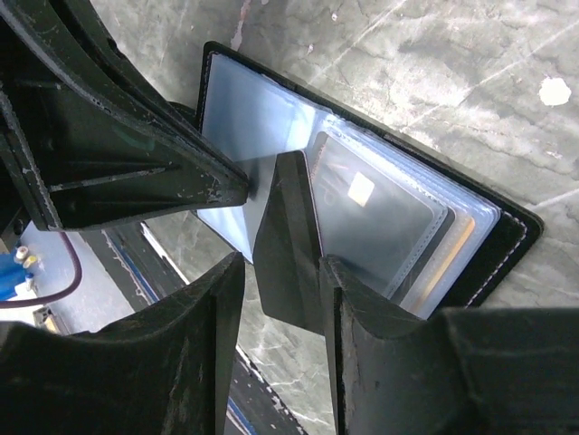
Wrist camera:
For alignment with the card holder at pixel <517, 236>, would you move the gripper left or right? Answer in a sentence.
Answer:
To line up with the card holder, the gripper must shift right.
What's the distance between the gripper's fingertips and the dark credit card? (in centimeters) No need to be exact. Answer in a sentence.
Answer:
The Euclidean distance from the gripper fingertips to the dark credit card is 2 cm.
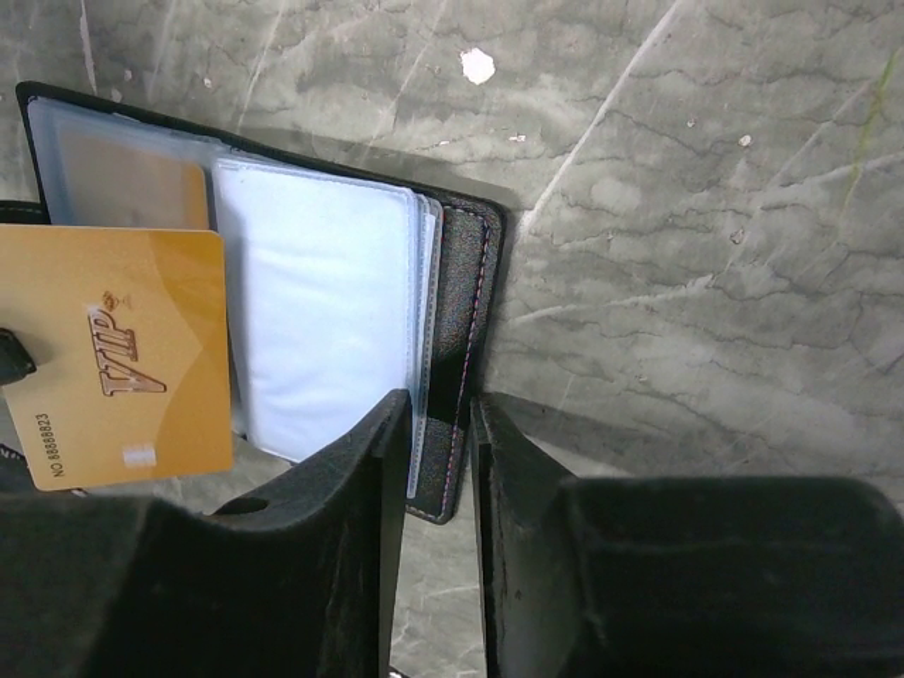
For alignment with the gold card at pixel <113, 353>, would you move the gripper left or right? Answer in a sentence.
Answer:
To line up with the gold card at pixel <113, 353>, the gripper must shift left.
